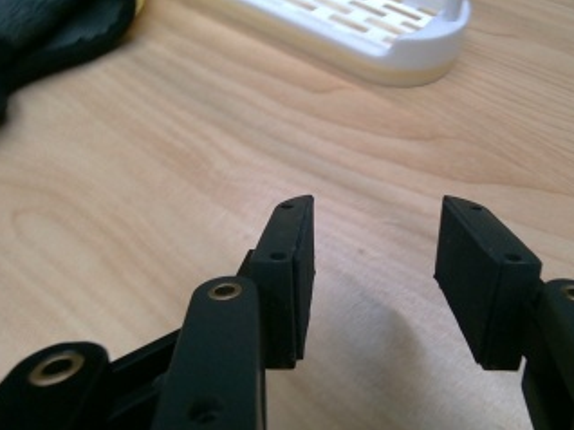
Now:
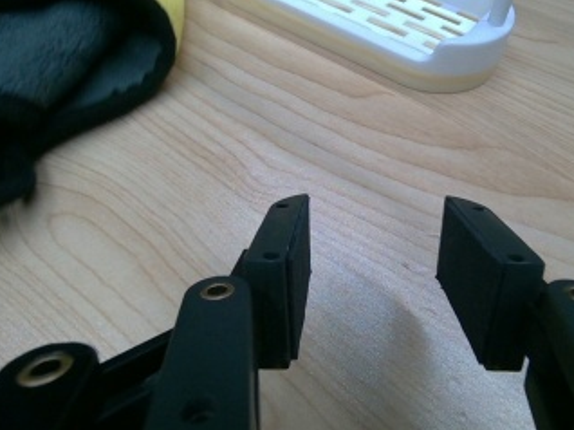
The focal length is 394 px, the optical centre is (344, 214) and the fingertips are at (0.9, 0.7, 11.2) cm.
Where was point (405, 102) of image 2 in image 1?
[366, 96]
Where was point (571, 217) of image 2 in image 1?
[521, 202]
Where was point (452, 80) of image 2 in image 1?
[412, 74]
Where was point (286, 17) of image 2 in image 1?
[251, 16]
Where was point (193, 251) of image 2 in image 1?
[156, 245]
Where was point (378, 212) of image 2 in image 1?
[337, 202]
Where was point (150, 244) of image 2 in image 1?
[113, 237]
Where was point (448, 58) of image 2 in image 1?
[407, 53]
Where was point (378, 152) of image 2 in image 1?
[338, 145]
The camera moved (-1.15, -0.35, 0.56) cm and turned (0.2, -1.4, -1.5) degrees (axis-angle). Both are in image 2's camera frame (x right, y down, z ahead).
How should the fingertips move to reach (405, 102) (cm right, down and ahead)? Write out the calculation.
Same point in image 1: (366, 96)
Lens distortion: small
Without the rotation = (366, 96) rotated by (-0.2, 1.4, 1.5) degrees = (379, 98)
Shift in x = 379 - 405 = -26 px
Pixels from centre = 379 - 344 = 35 px
Depth = (focal length * move right - pixels from centre * move ahead) / shift = (394 * (-1.15) - 35 * 0.56) / (-26) = (-453.1 - 19.6) / (-26) = -472.7 / (-26) = 18.2 cm
Right of the camera = (x - centre x) * depth / focal length = (405 - 344) * 18.2 / 394 = 2.8 cm
Down from the camera = (y - centre y) * depth / focal length = (102 - 214) * 18.2 / 394 = -5.2 cm
Offset = (right, down, depth) - fingertips = (2.8, -5.2, 18.2) - (0.9, 0.7, 11.2) = (1.9, -5.9, 7.0) cm
Would closing now pinch that exact spot? no
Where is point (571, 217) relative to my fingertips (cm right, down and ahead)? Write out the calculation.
Same point in image 1: (521, 202)
Lens distortion: small
Without the rotation = (521, 202) rotated by (-0.2, 1.4, 1.5) degrees = (533, 208)
Shift in x = 533 - 571 = -38 px
Pixels from centre = 533 - 344 = 189 px
Depth = (focal length * move right - pixels from centre * move ahead) / shift = (394 * (-1.15) - 189 * 0.56) / (-38) = (-453.1 - 105.84) / (-38) = -558.94 / (-38) = 14.7 cm
Right of the camera = (x - centre x) * depth / focal length = (571 - 344) * 14.7 / 394 = 8.5 cm
Down from the camera = (y - centre y) * depth / focal length = (217 - 214) * 14.7 / 394 = 0.1 cm
Offset = (right, down, depth) - fingertips = (8.5, 0.1, 14.7) - (0.9, 0.7, 11.2) = (7.6, -0.6, 3.5) cm
Would closing now pinch that exact spot? no
